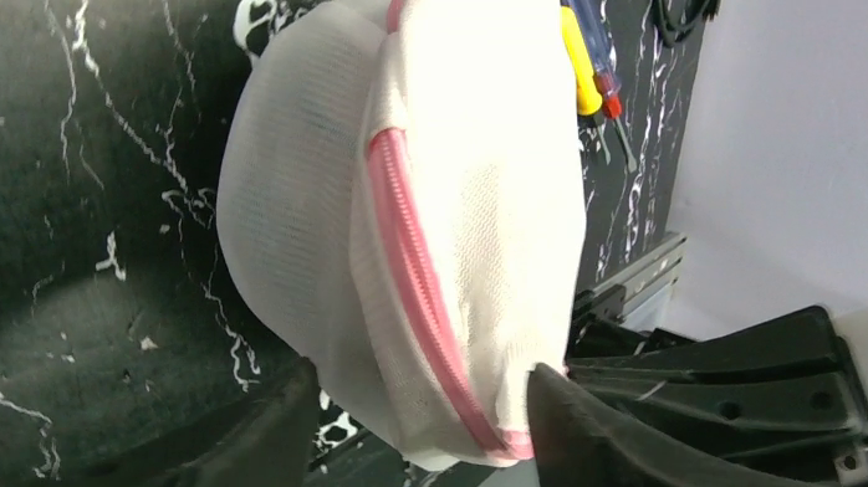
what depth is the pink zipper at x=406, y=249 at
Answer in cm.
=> 12.0 cm.
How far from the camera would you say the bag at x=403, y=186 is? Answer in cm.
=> 11.9 cm.
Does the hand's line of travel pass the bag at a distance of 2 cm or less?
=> No.
